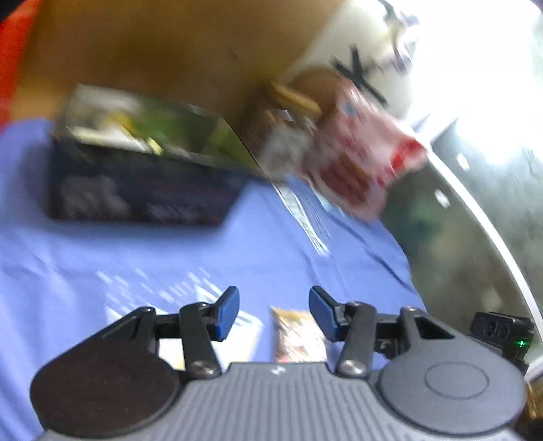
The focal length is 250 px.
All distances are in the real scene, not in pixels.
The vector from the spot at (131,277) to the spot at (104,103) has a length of eight inches.
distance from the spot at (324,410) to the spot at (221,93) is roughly sixteen inches
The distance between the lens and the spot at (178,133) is eleven inches.
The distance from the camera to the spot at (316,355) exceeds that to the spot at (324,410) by eight inches.
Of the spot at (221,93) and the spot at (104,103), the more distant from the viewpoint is the spot at (221,93).
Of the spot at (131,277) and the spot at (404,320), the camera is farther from the spot at (131,277).
